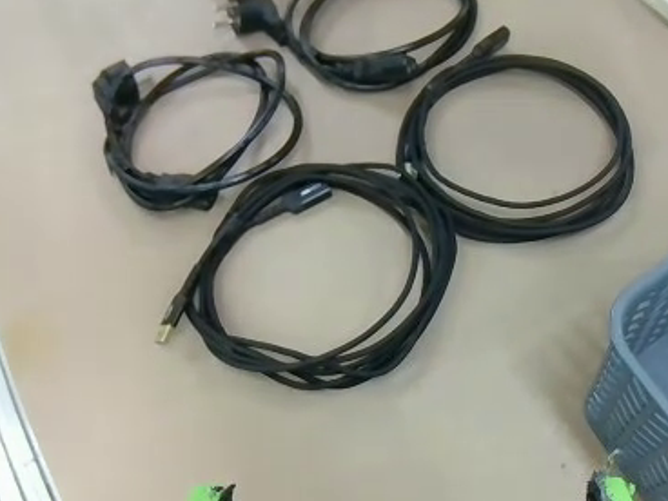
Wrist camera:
[request] Who is nearer to the camera, point (367, 207) or point (645, 314)?
[reply] point (645, 314)
[request] Who is nearer to the camera, point (296, 68) or point (647, 109)?
[reply] point (647, 109)
[request] Give me the depth of point (463, 100).
[reply] 48.4 cm
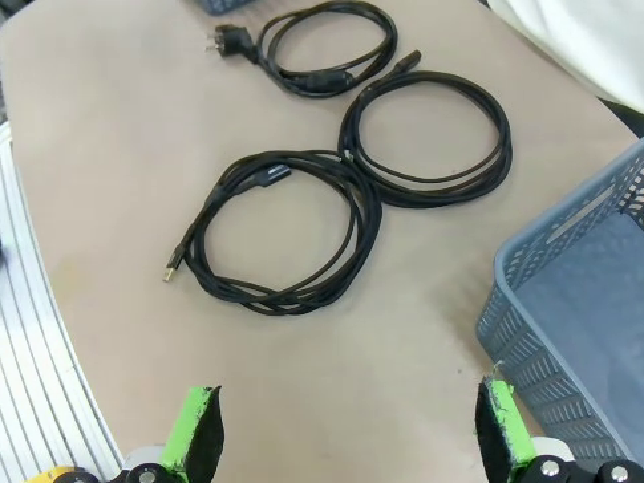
[request] Who is nearer to the camera, point (114, 59) or point (627, 368)?
[reply] point (627, 368)
[request] Who is nearer to the camera, point (453, 304) or point (39, 136)?
[reply] point (453, 304)
[request] Give me the depth of point (96, 300).
[reply] 42.7 cm
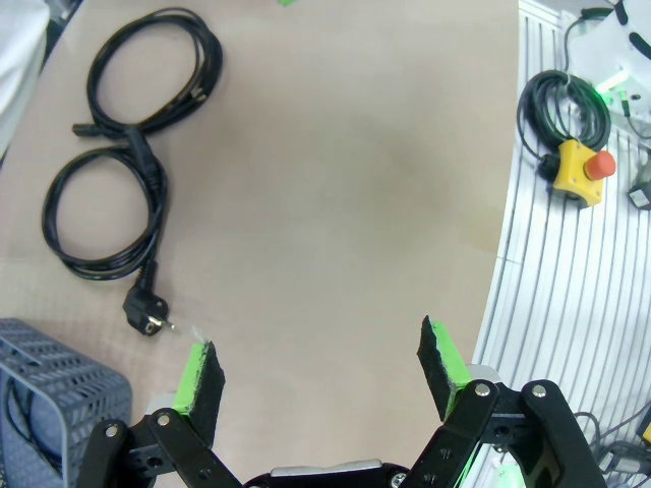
[request] Who is nearer to the camera, point (281, 28) or point (631, 379)?
[reply] point (281, 28)
[request] Who is nearer to the camera, point (187, 69) or point (520, 122)?
[reply] point (187, 69)
[request] Give me the depth of point (161, 304).
[reply] 30.6 cm
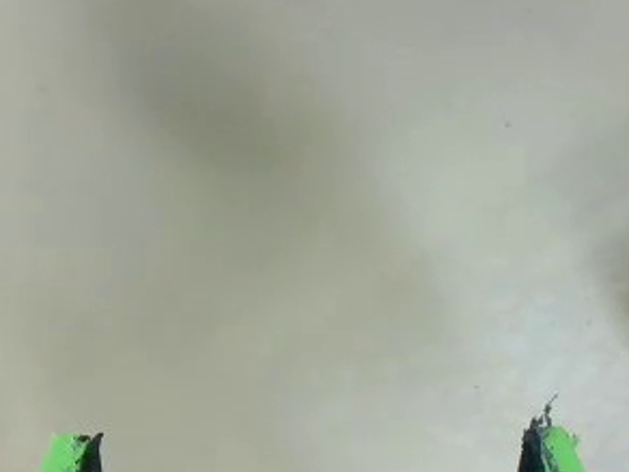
[request] Give me the depth of point (138, 348).
[reply] 29.7 cm
